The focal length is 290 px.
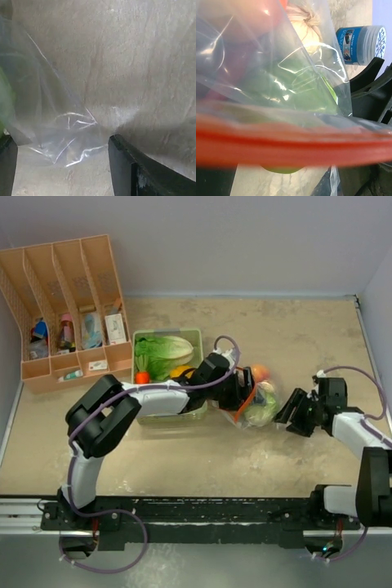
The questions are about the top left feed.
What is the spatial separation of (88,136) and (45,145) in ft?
0.10

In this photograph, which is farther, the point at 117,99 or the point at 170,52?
the point at 117,99

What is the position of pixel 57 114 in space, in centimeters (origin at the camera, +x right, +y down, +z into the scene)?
(-2.3, 0.9, 16.0)

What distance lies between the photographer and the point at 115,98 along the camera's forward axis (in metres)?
0.14

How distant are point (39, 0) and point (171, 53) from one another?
0.214ft

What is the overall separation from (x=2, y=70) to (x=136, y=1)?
0.07 meters

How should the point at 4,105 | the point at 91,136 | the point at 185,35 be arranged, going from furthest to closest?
1. the point at 91,136
2. the point at 4,105
3. the point at 185,35

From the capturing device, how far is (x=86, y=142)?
0.16m

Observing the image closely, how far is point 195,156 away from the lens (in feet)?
0.45

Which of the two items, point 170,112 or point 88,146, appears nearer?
point 170,112

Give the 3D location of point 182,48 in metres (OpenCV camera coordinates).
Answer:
(0.033, -0.019, 0.118)

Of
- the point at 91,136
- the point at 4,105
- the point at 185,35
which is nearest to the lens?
the point at 185,35

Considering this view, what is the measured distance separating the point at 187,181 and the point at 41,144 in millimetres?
107

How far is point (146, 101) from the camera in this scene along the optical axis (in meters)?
0.14

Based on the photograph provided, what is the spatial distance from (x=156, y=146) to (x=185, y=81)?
3.8 cm

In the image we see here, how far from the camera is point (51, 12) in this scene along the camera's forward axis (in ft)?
0.44

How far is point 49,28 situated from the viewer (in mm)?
139

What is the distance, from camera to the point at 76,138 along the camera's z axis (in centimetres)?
16.3

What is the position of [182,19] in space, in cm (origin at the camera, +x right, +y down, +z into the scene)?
(3.2, -3.0, 11.4)

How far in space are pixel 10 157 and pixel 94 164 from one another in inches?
2.18

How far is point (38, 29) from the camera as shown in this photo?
0.466ft

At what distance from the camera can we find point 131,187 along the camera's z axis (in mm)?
101

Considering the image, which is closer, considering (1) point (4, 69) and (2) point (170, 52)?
(2) point (170, 52)
